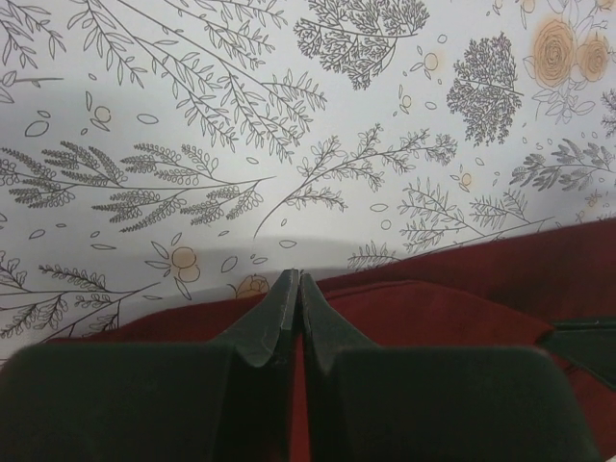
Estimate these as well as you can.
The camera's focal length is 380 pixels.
Give the depth of the spot at pixel (307, 125) relative to the camera. Measure in cm. Answer: Roughly 18.1 cm
Give the depth of the spot at pixel (287, 76) relative to the camera. Measure in cm. Answer: Roughly 17.2 cm
Give the depth of the spot at pixel (328, 32) relative to the camera. Measure in cm. Answer: Roughly 17.5 cm
Give the depth of the spot at pixel (274, 75) relative to the camera. Measure in cm. Answer: Roughly 17.0 cm
Give the depth of the spot at pixel (537, 208) relative to the camera. Measure in cm. Answer: Roughly 25.9 cm
Give the depth of the spot at pixel (188, 20) relative to the camera. Measure in cm. Answer: Roughly 15.2 cm
